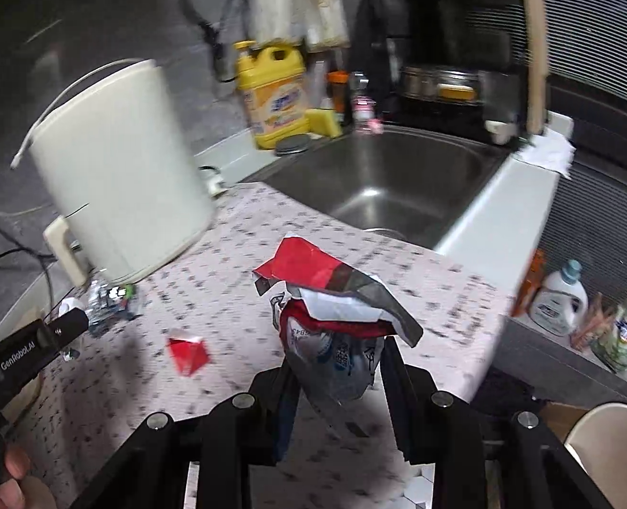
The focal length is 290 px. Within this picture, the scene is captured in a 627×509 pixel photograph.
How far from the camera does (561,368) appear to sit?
2.146ft

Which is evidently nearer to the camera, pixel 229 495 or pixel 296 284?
pixel 229 495

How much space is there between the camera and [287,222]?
0.36 m

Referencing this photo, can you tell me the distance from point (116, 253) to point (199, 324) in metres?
0.15

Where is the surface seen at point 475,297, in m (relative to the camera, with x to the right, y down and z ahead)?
(0.137, 0.036, 0.221)

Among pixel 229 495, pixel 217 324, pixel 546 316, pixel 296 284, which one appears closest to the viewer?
pixel 229 495

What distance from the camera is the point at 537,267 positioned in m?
0.63

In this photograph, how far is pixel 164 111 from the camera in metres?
0.29

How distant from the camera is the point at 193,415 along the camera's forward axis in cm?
20.1

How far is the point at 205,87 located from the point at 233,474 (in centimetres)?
63.5

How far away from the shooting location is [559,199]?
0.56 m

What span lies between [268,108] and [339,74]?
222 mm

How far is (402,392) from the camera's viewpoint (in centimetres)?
7.8

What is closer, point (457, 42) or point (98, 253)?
point (98, 253)

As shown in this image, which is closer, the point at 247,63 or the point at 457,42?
the point at 247,63

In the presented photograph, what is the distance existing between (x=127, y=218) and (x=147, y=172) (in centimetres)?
5.8

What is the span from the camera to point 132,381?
0.24m

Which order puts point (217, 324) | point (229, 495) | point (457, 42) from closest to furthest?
point (229, 495) → point (217, 324) → point (457, 42)

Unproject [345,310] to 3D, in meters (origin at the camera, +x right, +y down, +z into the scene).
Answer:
(0.009, 0.016, 0.080)

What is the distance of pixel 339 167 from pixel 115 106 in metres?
0.45

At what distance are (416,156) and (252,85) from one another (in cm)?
35.7

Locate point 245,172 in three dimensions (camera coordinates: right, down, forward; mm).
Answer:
(-130, -157, 537)

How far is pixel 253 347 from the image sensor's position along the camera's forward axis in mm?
242
